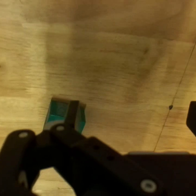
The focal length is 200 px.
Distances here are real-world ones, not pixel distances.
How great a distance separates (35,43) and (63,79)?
0.043m

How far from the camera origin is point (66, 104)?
0.211m

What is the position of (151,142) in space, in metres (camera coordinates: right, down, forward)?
(0.069, 0.058, 0.256)

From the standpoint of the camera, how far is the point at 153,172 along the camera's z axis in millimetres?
83

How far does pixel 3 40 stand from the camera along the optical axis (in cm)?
18.0

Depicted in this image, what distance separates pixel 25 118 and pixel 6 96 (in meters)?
0.031

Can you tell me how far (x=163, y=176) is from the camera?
0.270 ft

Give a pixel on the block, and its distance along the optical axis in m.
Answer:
(57, 108), 0.203 m

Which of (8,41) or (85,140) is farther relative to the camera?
(8,41)

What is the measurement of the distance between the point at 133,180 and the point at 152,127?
0.602ft

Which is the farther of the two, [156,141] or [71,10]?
[156,141]

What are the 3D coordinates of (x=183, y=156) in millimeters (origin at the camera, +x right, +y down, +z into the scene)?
(41, 28, 95)

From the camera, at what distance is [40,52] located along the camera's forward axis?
189 mm

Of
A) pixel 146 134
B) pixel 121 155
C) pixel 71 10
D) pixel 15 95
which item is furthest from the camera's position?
pixel 146 134

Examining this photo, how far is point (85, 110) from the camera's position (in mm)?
223

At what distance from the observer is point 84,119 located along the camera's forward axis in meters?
0.218

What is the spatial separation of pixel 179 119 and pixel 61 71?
0.501 ft

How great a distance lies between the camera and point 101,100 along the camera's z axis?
220 millimetres
